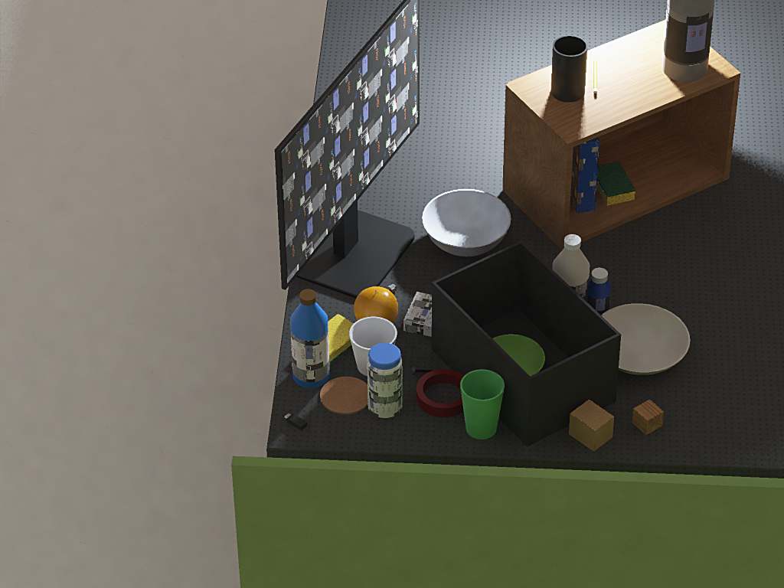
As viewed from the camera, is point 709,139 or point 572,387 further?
point 709,139

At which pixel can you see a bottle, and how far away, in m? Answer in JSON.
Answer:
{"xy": [599, 291], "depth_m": 4.646}

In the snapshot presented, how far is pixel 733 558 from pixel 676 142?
1223mm

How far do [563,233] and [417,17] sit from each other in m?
0.500

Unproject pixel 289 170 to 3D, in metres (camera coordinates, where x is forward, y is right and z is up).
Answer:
(4.426, -0.182, 0.218)

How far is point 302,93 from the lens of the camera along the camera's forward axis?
20.679 ft

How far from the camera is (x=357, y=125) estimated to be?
464.6 cm

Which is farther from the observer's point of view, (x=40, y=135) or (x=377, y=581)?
(x=40, y=135)

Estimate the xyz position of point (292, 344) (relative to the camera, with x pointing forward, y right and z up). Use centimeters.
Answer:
(454.1, -18.1, -9.2)

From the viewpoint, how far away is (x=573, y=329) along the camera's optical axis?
457.2 cm

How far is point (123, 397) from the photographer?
217.65 inches

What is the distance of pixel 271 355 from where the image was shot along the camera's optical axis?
5.621 metres

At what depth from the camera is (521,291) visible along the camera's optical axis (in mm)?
4689

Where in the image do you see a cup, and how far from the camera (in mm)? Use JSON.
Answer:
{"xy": [369, 338], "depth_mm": 4624}

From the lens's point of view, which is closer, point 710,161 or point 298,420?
point 298,420

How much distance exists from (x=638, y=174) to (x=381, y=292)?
654 millimetres

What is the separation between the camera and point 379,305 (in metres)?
4.643

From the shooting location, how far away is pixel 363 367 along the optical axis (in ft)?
15.066

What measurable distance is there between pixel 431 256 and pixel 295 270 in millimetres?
351
